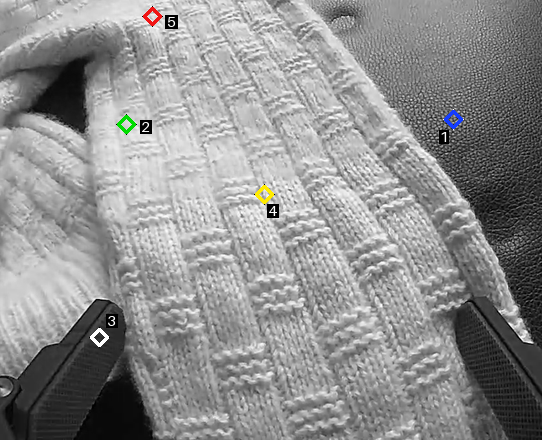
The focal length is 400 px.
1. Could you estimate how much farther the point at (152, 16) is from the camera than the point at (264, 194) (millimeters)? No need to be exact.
58 millimeters
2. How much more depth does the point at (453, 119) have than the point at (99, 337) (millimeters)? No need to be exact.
57 millimeters
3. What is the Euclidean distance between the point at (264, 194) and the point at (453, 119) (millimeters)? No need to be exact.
90 millimeters
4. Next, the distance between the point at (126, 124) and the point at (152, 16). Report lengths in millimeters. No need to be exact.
81 millimeters
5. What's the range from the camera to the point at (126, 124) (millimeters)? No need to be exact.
165 millimeters
